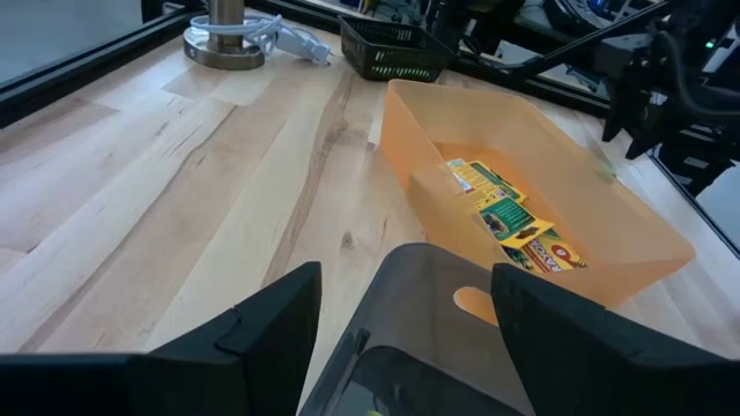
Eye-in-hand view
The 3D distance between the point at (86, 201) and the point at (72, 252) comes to five centimetres.
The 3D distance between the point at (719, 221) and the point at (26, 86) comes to seventy-eight centimetres.
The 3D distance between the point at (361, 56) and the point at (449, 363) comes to forty-three centimetres.
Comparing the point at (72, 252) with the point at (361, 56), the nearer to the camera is the point at (72, 252).
